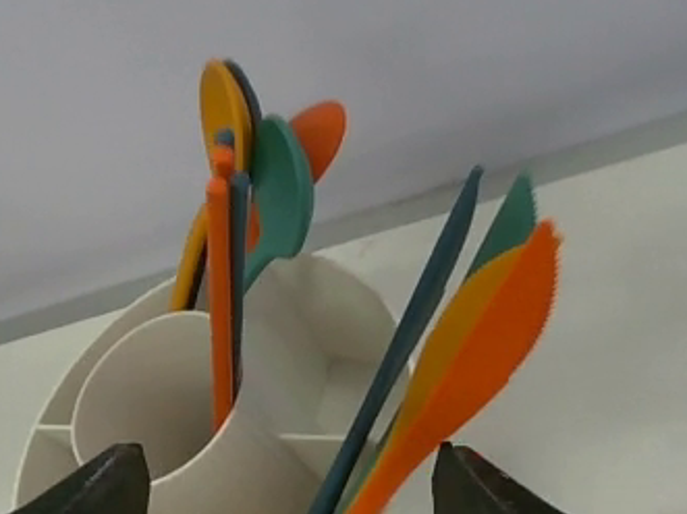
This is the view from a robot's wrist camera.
foreground pick, the red-orange spoon at pixel 318,129 vs the orange knife at pixel 490,343: orange knife
nearest to cam (the teal knife at pixel 511,218|the teal spoon at pixel 277,197): teal knife
the teal spoon at pixel 277,197 / the orange spoon at pixel 229,115 distance (centimeters): 3
the dark blue knife at pixel 407,343 camera distance (centimeters): 22
the orange knife at pixel 490,343–the dark blue knife at pixel 407,343 distance (centimeters): 4
